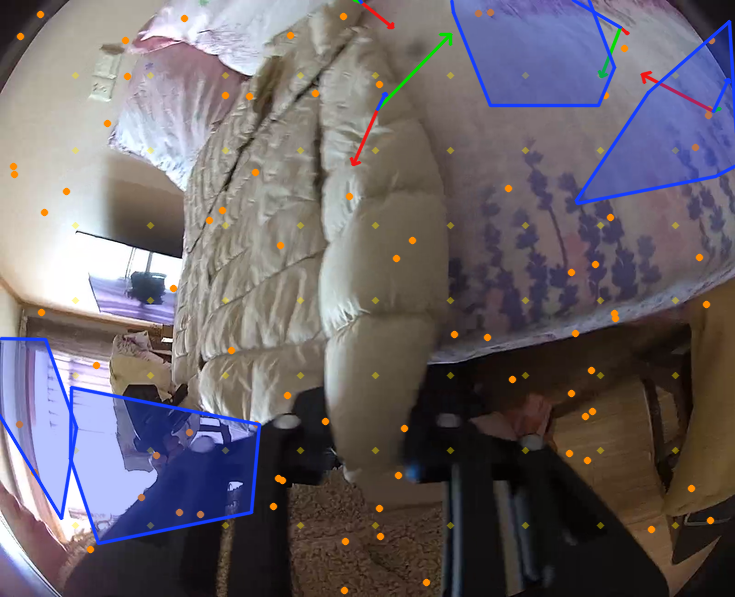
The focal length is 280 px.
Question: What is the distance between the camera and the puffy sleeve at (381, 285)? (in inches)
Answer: Around 3.6 inches

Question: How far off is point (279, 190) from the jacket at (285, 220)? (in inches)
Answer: Around 1.6 inches

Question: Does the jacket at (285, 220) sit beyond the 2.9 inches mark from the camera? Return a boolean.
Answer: True

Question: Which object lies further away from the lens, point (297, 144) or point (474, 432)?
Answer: Point (297, 144)

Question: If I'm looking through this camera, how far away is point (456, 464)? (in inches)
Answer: Around 2.4 inches

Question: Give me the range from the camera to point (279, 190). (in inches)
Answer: Around 7.9 inches

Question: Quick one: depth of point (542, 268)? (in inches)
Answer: Around 3.4 inches

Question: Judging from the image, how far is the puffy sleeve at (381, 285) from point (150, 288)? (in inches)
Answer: Around 149.7 inches

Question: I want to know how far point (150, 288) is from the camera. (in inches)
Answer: Around 109.6 inches

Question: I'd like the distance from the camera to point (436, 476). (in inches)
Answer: Around 2.6 inches

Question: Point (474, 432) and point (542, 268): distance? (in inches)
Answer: Around 2.4 inches

